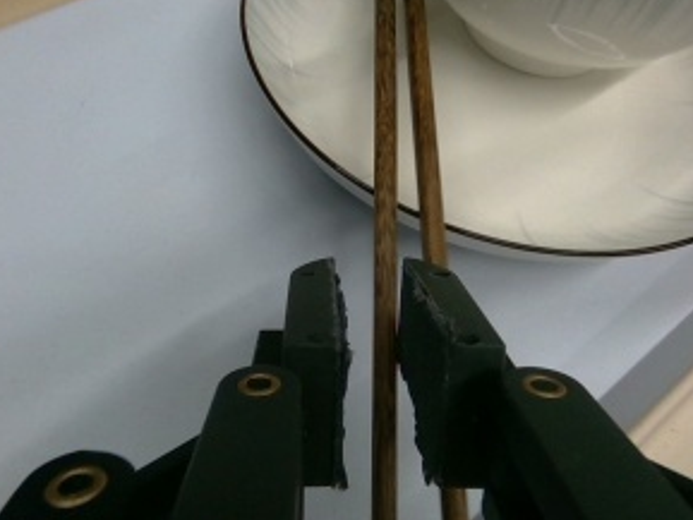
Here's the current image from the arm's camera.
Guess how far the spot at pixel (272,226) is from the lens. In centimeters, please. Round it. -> 16 centimeters
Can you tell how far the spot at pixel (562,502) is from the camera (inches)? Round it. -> 2 inches
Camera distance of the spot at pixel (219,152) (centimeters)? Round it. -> 17 centimeters
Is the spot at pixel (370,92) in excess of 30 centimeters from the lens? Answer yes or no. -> no
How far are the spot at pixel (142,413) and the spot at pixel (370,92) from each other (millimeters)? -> 129 millimeters
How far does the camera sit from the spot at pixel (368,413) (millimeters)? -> 126 millimeters
